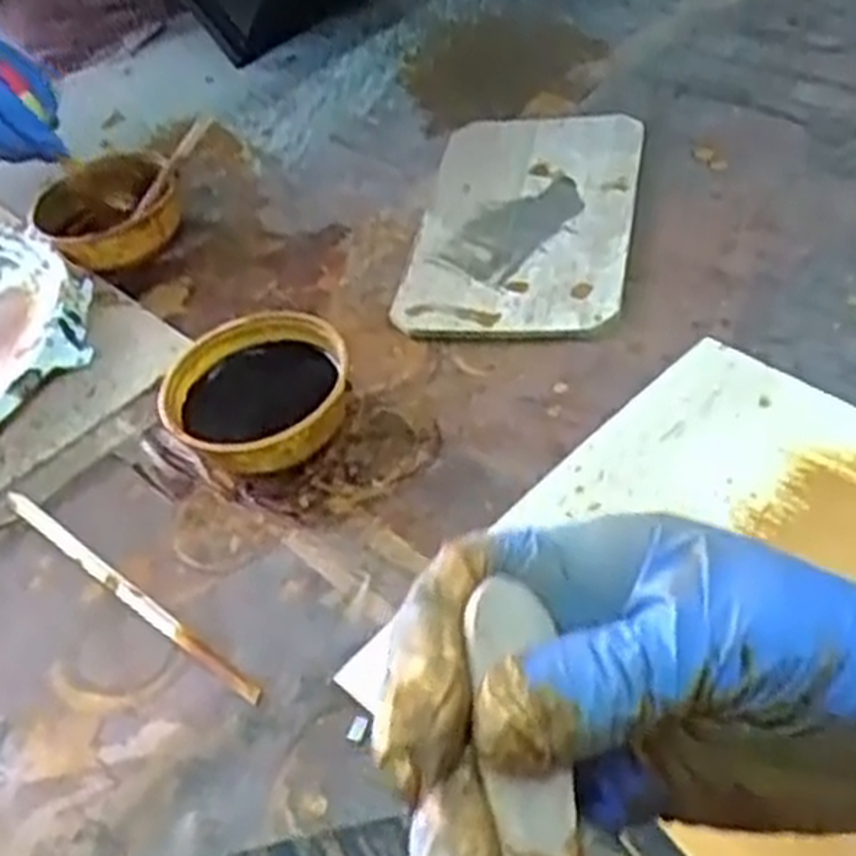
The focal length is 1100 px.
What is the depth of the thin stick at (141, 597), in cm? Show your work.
Edge pixels: (6, 494), (260, 700)
Real size ≈ 18.9 cm
Size in pixels = √((260 - 6)² + (700 - 494)²) = 327 px
Distance = focal length · real size / size in pixels = 1100 · 18.9 / 327 = 63.6 cm
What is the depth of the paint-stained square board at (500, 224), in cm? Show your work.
Edge pixels: (393, 323), (641, 123)
Real size ≈ 23.6 cm
Size in pixels = √((641 - 393)² + (323 - 123)²) = 319 px
Distance = focal length · real size / size in pixels = 1100 · 23.6 / 319 = 81.4 cm
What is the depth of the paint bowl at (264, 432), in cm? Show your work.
Edge pixels: (159, 391), (347, 389)
Real size ≈ 11.9 cm
Size in pixels = √((347 - 159)² + (391 - 389)²) = 188 px
Distance = focal length · real size / size in pixels = 1100 · 11.9 / 188 = 69.6 cm
